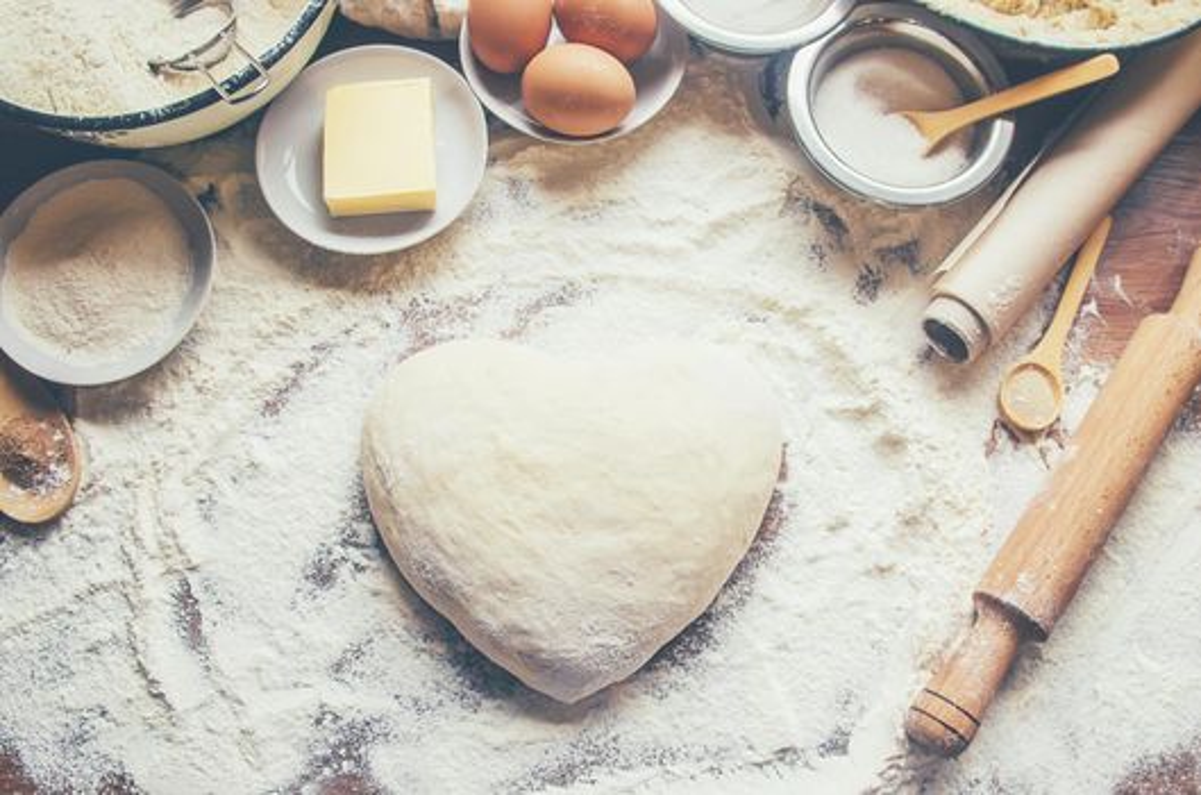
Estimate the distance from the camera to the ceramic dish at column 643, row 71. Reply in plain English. I'd estimate 97.6 cm.
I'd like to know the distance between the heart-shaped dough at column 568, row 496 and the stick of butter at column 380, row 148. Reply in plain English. It comes to 20.9 cm.
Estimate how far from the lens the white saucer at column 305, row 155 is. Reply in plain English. That's 96.6 cm.
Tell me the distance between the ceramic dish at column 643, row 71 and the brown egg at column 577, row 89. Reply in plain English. That's roughly 6.1 cm.
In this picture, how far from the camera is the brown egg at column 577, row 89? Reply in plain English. Around 92.9 cm.
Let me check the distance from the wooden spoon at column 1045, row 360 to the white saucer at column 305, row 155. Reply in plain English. They're about 40.2 cm apart.
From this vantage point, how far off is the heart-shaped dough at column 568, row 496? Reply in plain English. I'd say 87.9 cm.
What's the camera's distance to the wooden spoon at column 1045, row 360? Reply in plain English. Roughly 94.5 cm.
